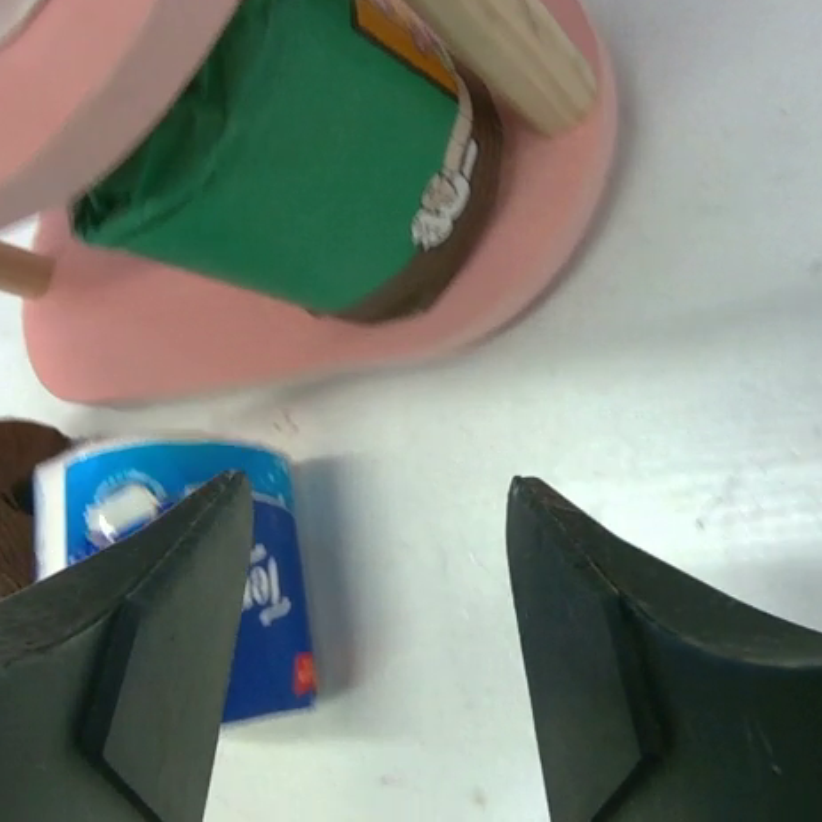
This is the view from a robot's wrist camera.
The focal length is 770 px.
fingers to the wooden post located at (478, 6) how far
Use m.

0.15

